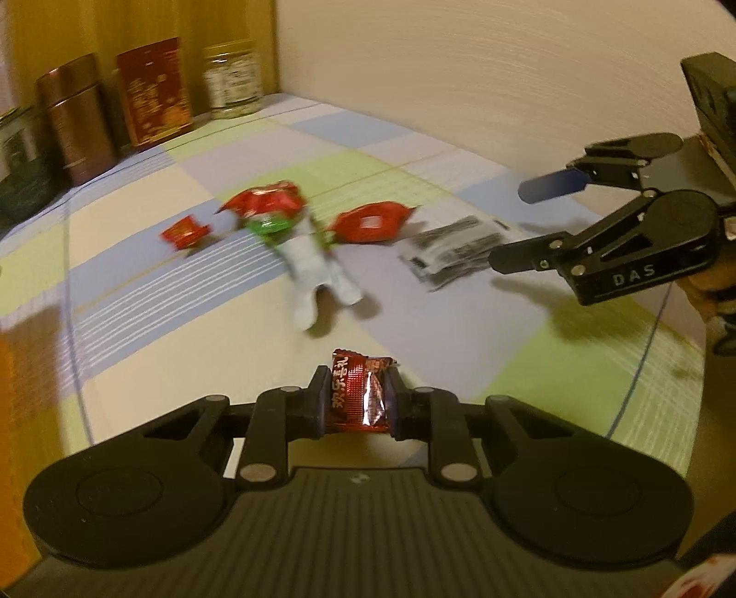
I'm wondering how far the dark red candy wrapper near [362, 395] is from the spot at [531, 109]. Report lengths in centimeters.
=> ~35.8 cm
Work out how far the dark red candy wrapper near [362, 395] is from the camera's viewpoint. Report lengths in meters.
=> ~0.146 m
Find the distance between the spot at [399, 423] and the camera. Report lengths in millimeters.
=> ~98 mm
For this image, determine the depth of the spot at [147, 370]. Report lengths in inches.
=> ~6.9 in
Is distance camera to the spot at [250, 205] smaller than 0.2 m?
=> No
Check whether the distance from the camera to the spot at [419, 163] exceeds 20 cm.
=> Yes
